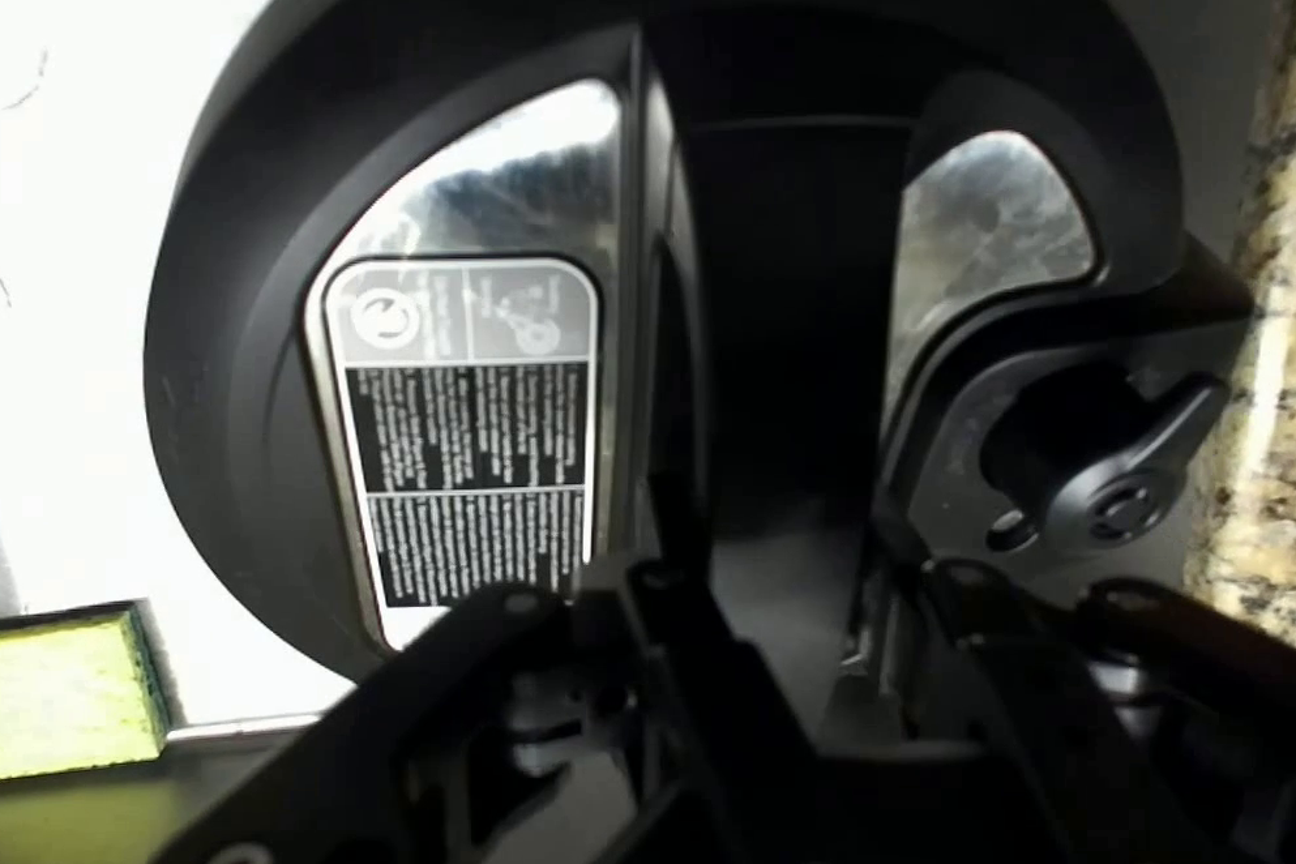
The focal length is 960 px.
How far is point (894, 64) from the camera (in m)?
0.131
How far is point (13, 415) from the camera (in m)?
0.410
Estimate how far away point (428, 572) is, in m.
0.193
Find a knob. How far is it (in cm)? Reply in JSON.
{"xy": [1087, 448], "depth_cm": 16.5}
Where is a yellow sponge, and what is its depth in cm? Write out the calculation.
Position in the image: (8, 700)
Opposite edges: (0, 623), (21, 776)
Size in pixels = √((21 − 0)² + (776 − 623)²) = 154 px
Real size ≈ 7.4 cm
Distance from the camera = focal length × real size ÷ size in pixels = 960 × 7.4 ÷ 154 = 46.1 cm
